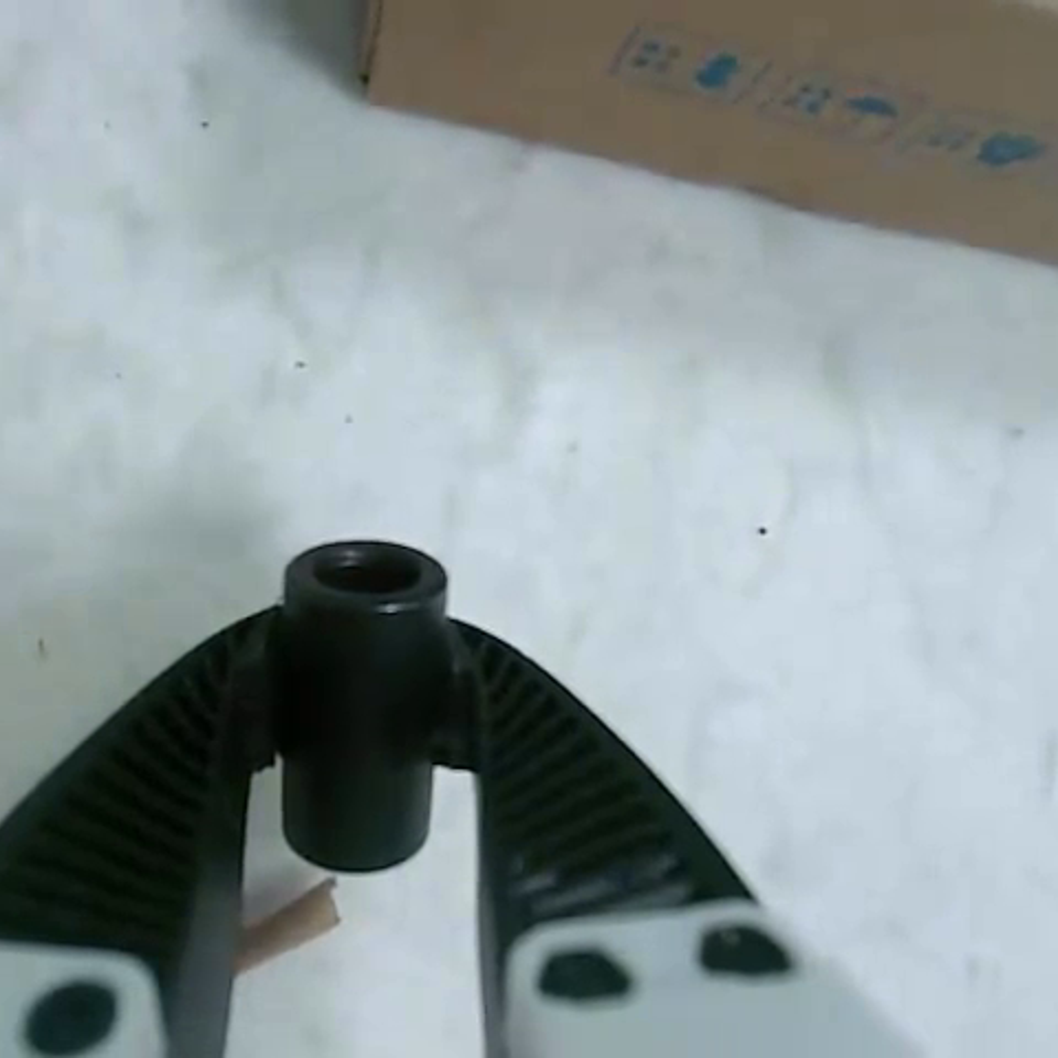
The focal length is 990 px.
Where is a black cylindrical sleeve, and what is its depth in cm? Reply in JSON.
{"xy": [364, 673], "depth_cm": 11.1}
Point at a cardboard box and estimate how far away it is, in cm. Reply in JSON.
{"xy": [538, 54], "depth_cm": 13.5}
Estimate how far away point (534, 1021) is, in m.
0.071
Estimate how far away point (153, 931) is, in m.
0.081
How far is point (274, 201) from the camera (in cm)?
15.0
